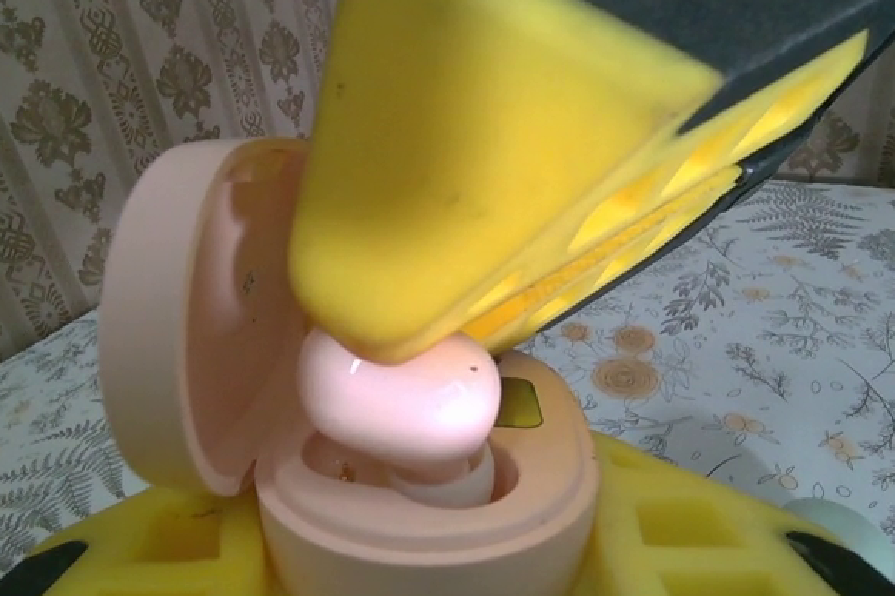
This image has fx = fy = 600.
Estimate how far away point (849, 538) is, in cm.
23.4
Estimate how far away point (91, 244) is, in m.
0.546
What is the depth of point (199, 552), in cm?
6.5
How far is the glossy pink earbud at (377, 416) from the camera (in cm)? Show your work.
Physical size ~ 1.8 cm
Opposite edges: (308, 414), (493, 422)
Apparent size = sqrt((493 - 308)**2 + (422 - 414)**2) = 185 px
Distance = focal length * physical size / apparent size = 600 * 1.8 / 185 = 5.8 cm
